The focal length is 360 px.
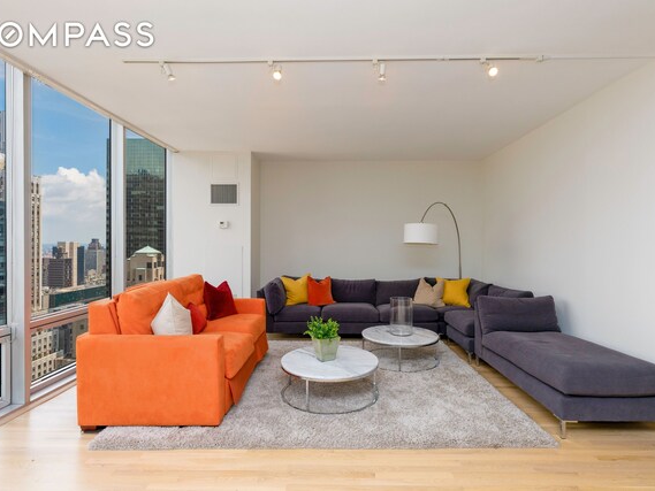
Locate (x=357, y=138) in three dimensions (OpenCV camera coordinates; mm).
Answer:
(381, -1383, 4626)

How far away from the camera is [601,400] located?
2486mm

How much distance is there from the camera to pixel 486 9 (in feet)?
7.08

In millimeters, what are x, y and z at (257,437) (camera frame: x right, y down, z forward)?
(-472, 1286, 2372)

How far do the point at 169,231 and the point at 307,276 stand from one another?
7.15 ft

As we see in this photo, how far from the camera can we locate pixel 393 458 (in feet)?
7.29

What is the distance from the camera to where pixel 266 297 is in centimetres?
472

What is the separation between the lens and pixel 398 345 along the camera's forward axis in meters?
3.53

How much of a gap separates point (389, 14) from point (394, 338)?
111 inches

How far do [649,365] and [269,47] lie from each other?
3449mm

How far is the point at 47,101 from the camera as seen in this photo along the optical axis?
3.22 m

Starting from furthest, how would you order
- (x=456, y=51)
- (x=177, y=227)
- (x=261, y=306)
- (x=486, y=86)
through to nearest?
(x=177, y=227) > (x=261, y=306) > (x=486, y=86) > (x=456, y=51)

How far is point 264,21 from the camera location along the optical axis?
7.31 ft

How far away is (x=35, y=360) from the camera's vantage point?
3029mm

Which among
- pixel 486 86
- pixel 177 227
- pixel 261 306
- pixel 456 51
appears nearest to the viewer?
pixel 456 51

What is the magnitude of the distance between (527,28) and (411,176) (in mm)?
3594

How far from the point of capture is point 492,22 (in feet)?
7.51

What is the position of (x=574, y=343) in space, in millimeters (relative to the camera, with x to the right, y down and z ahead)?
(2132, 845, 3157)

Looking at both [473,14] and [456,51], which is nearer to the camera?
[473,14]

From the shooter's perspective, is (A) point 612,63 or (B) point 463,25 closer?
(B) point 463,25

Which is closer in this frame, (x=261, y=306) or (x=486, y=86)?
(x=486, y=86)

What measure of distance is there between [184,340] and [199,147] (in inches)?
135

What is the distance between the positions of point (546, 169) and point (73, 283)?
208 inches
